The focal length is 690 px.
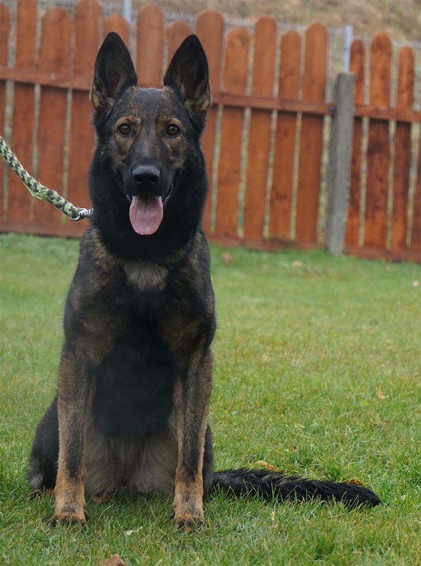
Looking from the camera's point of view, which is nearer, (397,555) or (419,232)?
(397,555)

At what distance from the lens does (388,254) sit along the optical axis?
959cm

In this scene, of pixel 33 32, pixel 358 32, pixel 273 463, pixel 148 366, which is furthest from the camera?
pixel 358 32

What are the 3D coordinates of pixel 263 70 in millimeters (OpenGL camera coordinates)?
(697, 2786, -9094)

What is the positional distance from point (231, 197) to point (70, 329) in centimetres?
650

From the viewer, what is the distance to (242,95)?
9.00 m

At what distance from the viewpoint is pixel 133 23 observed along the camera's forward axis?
1830 cm

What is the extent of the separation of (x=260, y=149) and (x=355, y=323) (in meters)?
3.40

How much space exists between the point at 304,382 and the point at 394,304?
3.18 metres

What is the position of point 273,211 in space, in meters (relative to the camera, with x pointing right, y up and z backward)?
(0.84, 0.95, -9.24)

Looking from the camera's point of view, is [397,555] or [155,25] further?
[155,25]

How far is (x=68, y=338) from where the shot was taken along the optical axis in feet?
9.23

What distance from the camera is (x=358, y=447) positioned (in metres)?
3.64

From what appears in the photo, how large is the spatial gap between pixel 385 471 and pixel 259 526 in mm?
901

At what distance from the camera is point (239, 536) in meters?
2.64

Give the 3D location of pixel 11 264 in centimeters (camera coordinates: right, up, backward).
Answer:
(-235, 22, -817)

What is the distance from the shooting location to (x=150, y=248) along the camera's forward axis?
116 inches

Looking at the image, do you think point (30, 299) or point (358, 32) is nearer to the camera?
point (30, 299)

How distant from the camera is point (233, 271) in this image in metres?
8.73

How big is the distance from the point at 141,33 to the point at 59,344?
4.97m

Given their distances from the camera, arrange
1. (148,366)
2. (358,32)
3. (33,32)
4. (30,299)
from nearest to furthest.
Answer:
(148,366), (30,299), (33,32), (358,32)

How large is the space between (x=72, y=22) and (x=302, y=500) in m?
7.53
